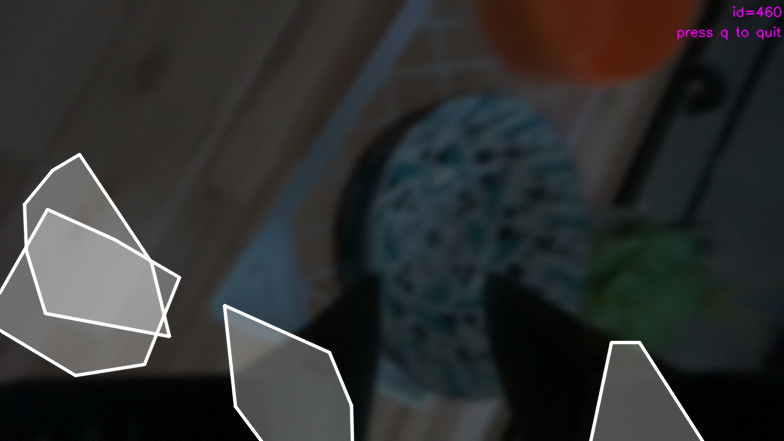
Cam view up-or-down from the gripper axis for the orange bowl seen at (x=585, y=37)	up
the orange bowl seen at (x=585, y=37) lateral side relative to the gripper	right
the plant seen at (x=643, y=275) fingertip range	250 millimeters
